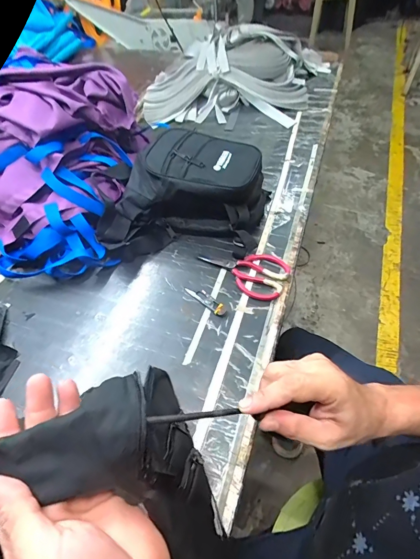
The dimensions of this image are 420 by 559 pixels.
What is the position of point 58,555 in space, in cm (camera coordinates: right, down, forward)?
(-8.3, 15.2, 18.7)

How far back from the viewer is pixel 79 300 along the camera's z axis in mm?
671

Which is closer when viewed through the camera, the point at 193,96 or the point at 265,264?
the point at 265,264

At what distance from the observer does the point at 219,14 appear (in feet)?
4.588

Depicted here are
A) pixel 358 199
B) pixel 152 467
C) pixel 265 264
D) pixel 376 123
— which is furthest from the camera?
pixel 376 123

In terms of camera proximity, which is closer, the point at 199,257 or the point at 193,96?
the point at 199,257

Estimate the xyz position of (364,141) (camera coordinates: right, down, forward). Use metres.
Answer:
(0.997, -0.892, 2.185)

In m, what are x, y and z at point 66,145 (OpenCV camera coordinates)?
(-0.312, -0.292, 0.737)

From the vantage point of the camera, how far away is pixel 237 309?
2.012 feet

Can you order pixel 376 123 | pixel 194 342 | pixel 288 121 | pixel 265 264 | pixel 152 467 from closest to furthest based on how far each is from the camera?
pixel 152 467 → pixel 194 342 → pixel 265 264 → pixel 288 121 → pixel 376 123

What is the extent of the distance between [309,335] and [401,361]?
0.747 m

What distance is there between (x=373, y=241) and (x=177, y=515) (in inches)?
66.65

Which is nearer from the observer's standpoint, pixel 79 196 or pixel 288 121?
pixel 79 196

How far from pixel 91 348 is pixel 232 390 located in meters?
0.258

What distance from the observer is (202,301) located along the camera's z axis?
630 millimetres

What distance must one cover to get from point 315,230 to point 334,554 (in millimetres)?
1554

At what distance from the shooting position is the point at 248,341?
57.0 centimetres

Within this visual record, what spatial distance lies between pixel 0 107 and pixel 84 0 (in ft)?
3.870

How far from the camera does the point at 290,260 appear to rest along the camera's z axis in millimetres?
673

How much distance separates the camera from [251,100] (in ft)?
3.450

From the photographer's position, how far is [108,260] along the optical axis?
0.713 m

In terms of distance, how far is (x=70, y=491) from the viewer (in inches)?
9.17

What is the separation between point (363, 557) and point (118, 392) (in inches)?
9.59
